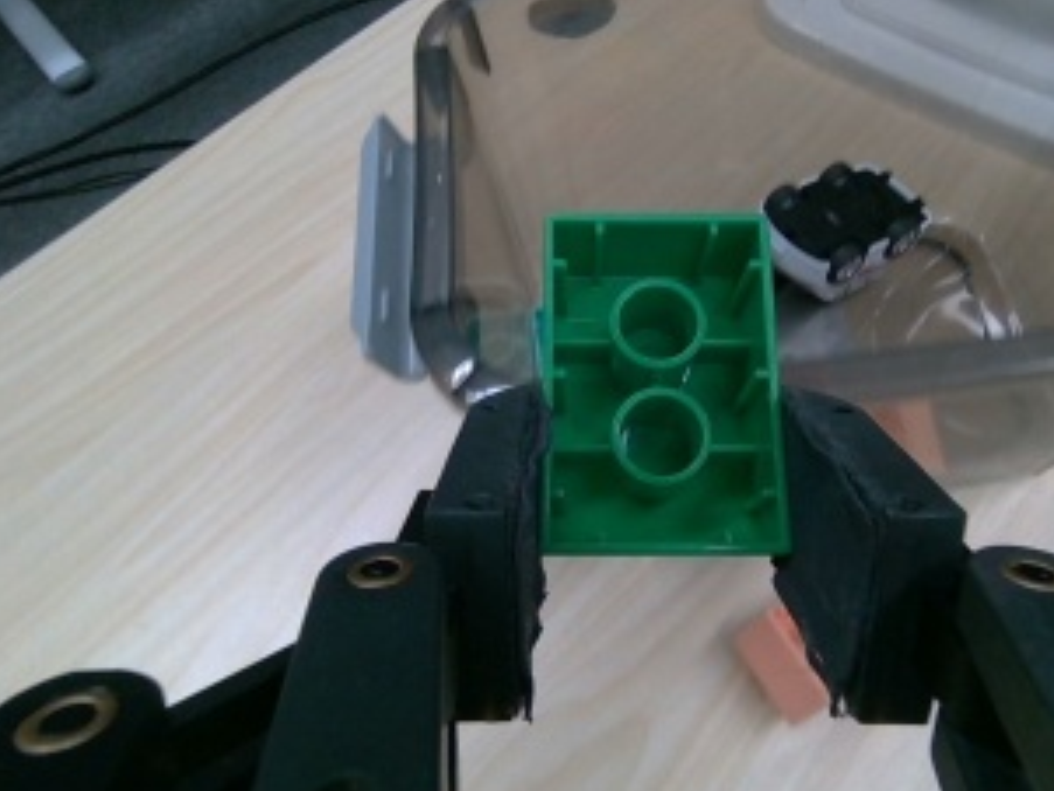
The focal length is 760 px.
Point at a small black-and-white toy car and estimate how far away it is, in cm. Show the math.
Location: (845, 225)
Endpoints: (808, 183), (877, 267)
Apparent size = √((877 - 808)² + (267 - 183)²) = 109 px
Physical size ≈ 4.2 cm
Depth = focal length × physical size / apparent size = 760 × 4.2 / 109 = 29.3 cm
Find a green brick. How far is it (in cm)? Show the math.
Location: (660, 404)
Endpoints: (544, 385), (779, 385)
Apparent size = 779 - 544 = 235 px
Physical size ≈ 3.3 cm
Depth = focal length × physical size / apparent size = 760 × 3.3 / 235 = 10.7 cm
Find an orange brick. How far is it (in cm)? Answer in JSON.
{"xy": [782, 666], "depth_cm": 23.0}
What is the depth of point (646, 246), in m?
0.120
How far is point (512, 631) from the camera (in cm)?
7.8
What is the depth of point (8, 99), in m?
1.402
